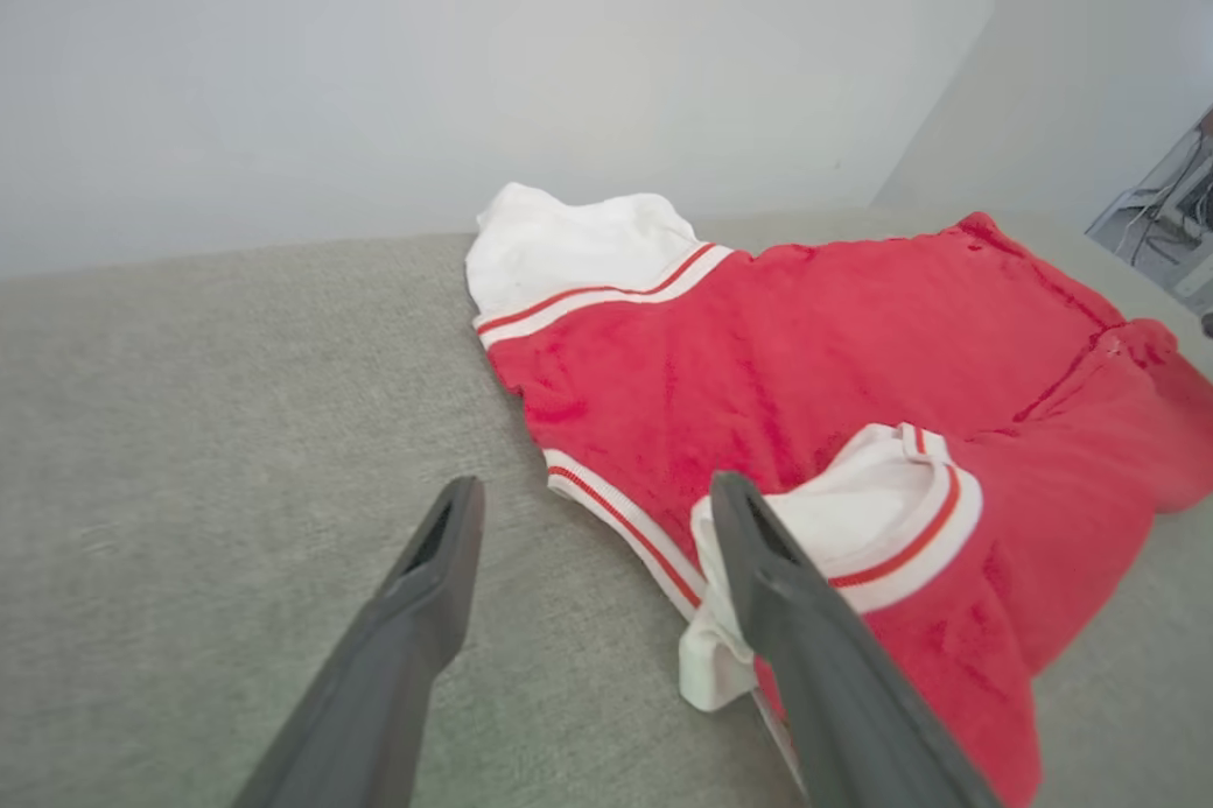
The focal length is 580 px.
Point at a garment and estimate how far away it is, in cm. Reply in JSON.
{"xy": [815, 349], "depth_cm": 30.7}
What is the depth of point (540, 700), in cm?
17.1
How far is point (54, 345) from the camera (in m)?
0.23
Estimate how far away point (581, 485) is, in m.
0.21
